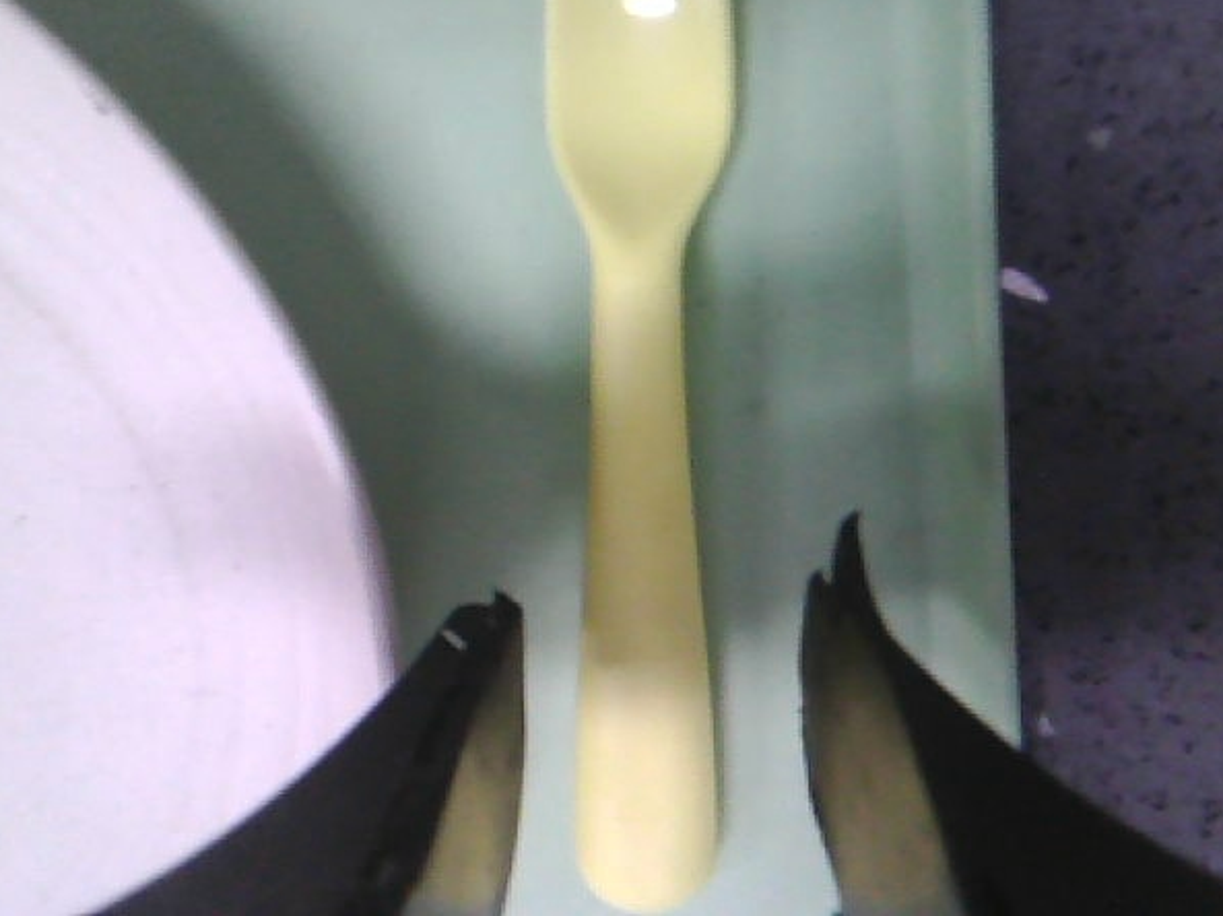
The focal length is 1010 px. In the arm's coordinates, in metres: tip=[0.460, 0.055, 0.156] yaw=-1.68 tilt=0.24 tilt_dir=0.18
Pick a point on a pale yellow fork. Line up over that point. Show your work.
Pale yellow fork: at (638, 58)
Going straight down, the gripper lands at: (672, 597)
Offset right in the image: about -0.003 m
Offset up in the image: about 0.074 m
Image right, in the arm's axes = (cos(yaw), sin(yaw)) = (cos(-1.68), sin(-1.68)) = (-0.109, -0.994)
Image up, in the arm's axes = (-sin(yaw), cos(yaw)) = (0.994, -0.109)
Move = offset right * image right + offset up * image up = -0.003 * (-0.109, -0.994) + 0.074 * (0.994, -0.109) = (0.074, -0.005) m
Goal = tip + move = (0.460, 0.055) + (0.074, -0.005) = (0.534, 0.050) m
Distance to move = sqrt(0.074^2 + (-0.005)^2) = 0.074 m
Lined up already (within 0.02 m)? 0.074 >= 0.02, so no
